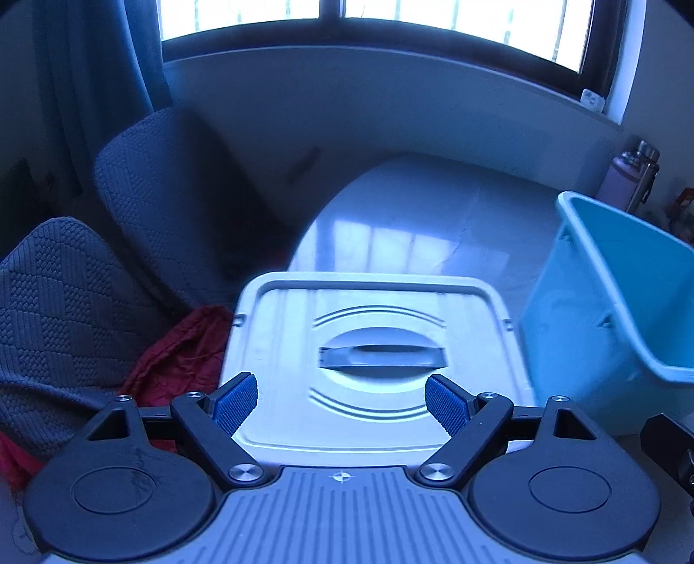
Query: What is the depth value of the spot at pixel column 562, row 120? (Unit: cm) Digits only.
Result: 54.3
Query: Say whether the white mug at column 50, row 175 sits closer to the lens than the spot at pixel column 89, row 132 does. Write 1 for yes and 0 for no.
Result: Can't see any white mug
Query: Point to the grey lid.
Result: column 372, row 347
